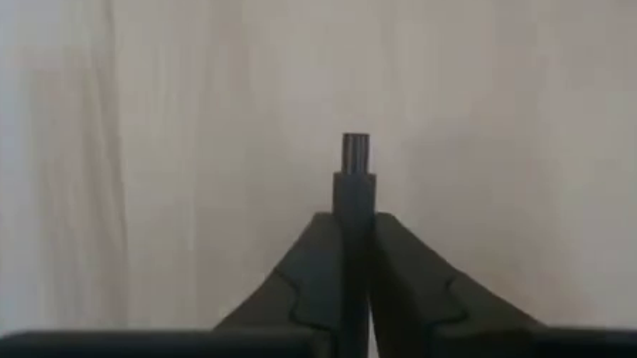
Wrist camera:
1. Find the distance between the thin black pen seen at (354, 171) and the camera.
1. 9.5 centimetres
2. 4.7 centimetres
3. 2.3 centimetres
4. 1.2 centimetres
1
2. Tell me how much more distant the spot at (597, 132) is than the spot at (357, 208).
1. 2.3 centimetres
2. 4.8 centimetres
2
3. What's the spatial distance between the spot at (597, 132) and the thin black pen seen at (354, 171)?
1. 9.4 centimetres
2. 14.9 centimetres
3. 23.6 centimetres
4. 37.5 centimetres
1
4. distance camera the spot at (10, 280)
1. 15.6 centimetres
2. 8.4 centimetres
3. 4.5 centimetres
1
